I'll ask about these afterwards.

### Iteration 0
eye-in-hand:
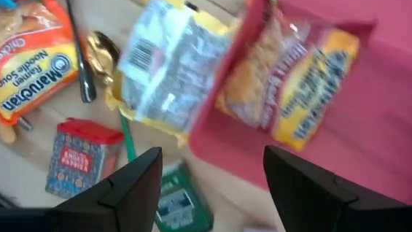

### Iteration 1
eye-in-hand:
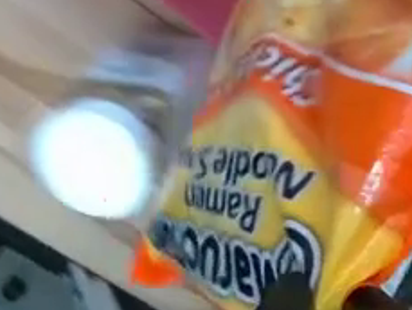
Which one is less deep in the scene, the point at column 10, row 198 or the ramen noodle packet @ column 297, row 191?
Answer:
the ramen noodle packet @ column 297, row 191
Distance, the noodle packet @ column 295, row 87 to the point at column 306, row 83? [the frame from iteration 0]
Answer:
10 millimetres
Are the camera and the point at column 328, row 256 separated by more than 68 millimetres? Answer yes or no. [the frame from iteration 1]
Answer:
yes
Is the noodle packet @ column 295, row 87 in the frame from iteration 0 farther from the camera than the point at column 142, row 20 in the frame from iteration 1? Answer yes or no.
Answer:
no
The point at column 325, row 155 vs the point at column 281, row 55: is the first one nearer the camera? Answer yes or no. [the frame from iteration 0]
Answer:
no
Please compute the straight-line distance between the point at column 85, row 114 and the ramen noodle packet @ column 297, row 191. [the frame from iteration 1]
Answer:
128 millimetres
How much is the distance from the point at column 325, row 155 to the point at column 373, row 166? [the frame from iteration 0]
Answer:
49 millimetres
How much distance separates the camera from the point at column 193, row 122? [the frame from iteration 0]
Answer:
241 millimetres
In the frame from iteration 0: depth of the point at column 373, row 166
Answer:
256 millimetres
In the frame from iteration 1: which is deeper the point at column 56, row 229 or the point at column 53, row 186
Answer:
the point at column 56, row 229
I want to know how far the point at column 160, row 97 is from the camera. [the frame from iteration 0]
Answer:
237 millimetres
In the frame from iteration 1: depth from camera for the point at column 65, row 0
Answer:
311 millimetres
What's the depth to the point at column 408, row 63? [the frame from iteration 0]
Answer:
244 millimetres
